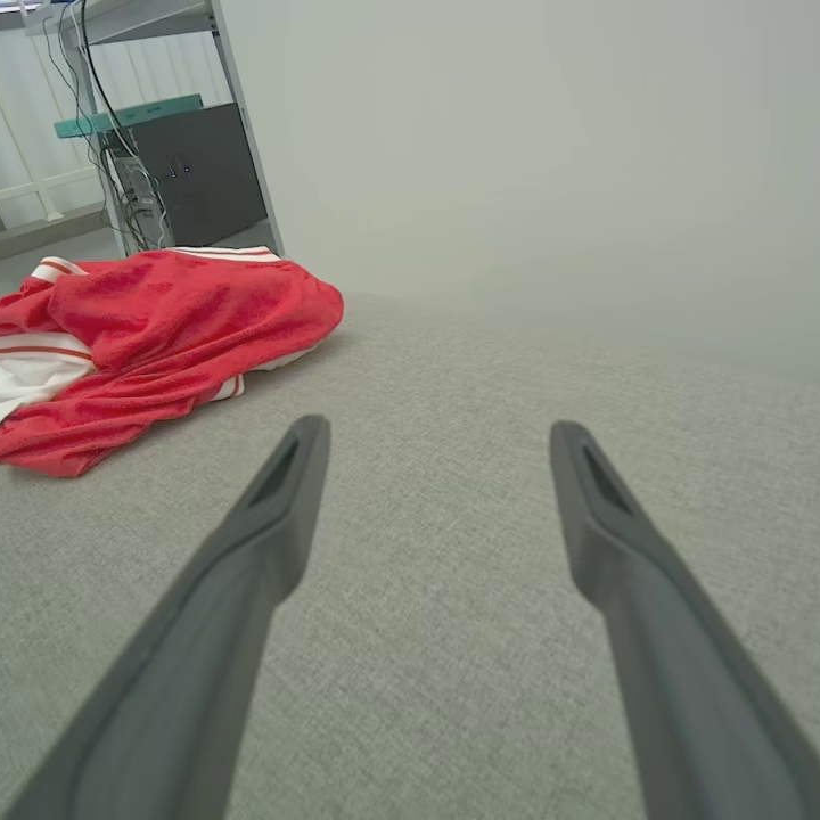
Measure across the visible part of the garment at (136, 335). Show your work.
True size ≈ 11.5 cm
Edge pixels: (99, 261), (177, 417)
Size in pixels = √((177 - 99)² + (417 - 261)²) = 174 px
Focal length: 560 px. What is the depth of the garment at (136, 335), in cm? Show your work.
Depth = focal length · true size / size in pixels = 560 · 11.5 / 174 = 37.0 cm
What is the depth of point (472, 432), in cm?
30.9
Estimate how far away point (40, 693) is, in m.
0.21
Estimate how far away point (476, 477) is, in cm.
27.5
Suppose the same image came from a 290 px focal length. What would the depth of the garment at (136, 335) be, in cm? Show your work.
Depth = focal length · true size / size in pixels = 290 · 11.5 / 174 = 19.2 cm
